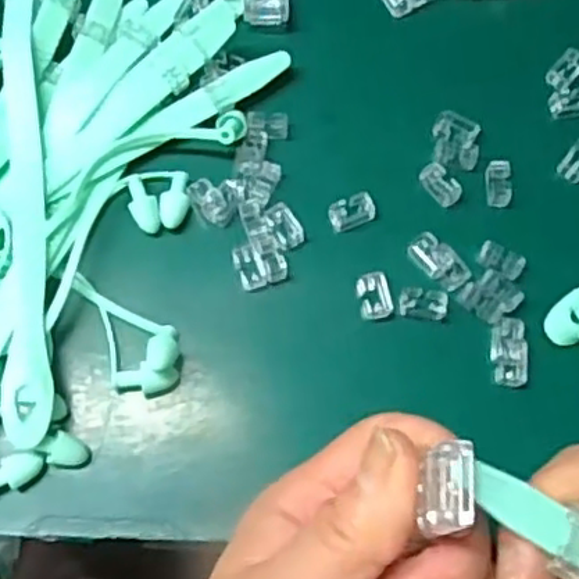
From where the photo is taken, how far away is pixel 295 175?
0.330 meters

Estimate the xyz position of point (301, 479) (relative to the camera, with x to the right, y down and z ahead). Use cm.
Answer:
(0.3, 5.1, 22.4)

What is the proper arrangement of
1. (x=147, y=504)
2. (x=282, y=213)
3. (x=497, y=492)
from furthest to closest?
1. (x=282, y=213)
2. (x=147, y=504)
3. (x=497, y=492)

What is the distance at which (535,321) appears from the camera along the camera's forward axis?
314 millimetres

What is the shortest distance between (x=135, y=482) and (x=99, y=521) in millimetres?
18

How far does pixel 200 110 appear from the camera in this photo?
0.328m

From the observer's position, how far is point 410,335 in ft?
1.033

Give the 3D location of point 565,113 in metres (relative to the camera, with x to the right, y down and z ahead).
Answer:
(0.114, -0.073, 0.343)

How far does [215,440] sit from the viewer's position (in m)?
0.303

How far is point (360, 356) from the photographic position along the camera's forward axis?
0.313 m

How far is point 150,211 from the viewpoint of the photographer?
0.318 m

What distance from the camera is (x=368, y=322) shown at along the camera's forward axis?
315 mm

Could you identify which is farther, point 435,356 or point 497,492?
point 435,356

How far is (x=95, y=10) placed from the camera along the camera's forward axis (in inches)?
13.41

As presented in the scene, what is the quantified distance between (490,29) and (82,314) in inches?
8.38

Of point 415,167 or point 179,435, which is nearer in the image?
point 179,435

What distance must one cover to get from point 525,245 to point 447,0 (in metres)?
0.120

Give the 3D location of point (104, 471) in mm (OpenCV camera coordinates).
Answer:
(-67, 66, 296)

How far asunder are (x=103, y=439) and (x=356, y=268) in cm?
11.4

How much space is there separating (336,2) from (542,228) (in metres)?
0.132

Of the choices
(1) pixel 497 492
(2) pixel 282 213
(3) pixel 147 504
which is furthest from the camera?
(2) pixel 282 213

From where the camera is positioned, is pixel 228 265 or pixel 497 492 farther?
pixel 228 265

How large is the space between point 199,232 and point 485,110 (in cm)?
13.0
